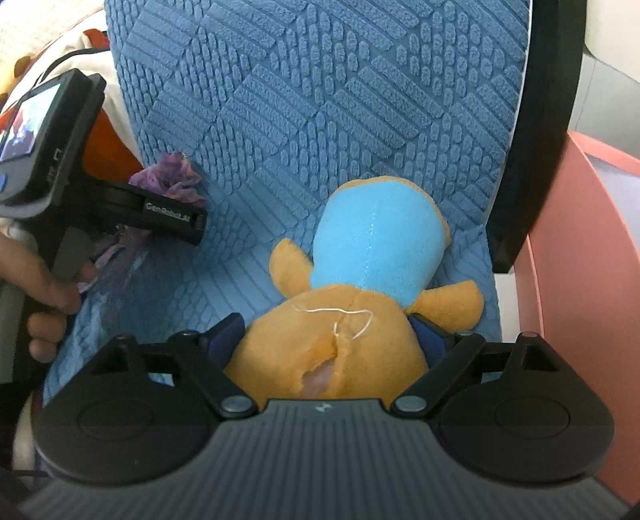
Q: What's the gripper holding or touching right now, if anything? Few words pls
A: tan and blue stuffed toy
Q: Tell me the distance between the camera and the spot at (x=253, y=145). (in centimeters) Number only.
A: 21.9
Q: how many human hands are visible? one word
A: One
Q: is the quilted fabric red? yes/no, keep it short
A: No, it's blue
